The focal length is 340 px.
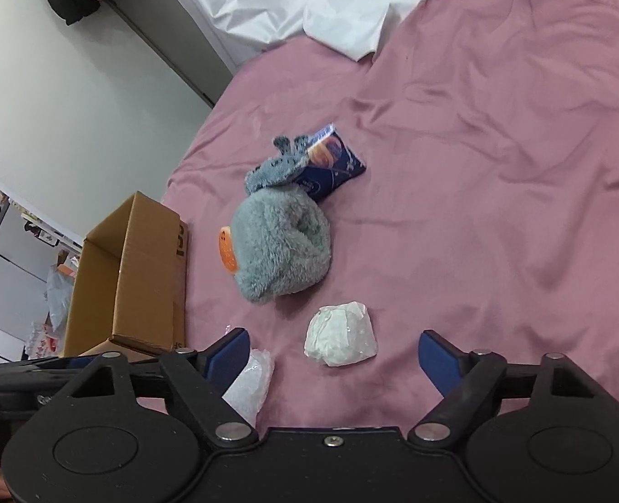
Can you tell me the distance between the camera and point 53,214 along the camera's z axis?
1.11 m

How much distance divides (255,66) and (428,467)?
72.3 centimetres

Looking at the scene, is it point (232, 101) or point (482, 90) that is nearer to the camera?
point (482, 90)

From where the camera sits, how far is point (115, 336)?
0.937 feet

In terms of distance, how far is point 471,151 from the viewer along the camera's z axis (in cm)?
24.6

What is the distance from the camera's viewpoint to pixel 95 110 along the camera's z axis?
1.19m

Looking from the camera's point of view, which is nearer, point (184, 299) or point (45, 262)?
point (184, 299)

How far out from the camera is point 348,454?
52 mm

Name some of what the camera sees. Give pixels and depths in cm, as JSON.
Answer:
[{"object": "blue snack packet", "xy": [334, 163], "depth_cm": 30.1}]

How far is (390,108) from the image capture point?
0.34 meters

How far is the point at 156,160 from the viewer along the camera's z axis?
4.842ft

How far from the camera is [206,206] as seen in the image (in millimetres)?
455

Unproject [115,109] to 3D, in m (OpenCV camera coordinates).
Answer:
(-0.892, -0.638, 1.264)

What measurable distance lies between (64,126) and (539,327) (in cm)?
160.4

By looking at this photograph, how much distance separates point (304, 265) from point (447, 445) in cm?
20.9

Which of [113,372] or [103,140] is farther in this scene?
[103,140]

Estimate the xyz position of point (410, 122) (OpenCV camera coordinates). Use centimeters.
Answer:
(9.8, -12.9, 30.9)

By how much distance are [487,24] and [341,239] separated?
332 mm
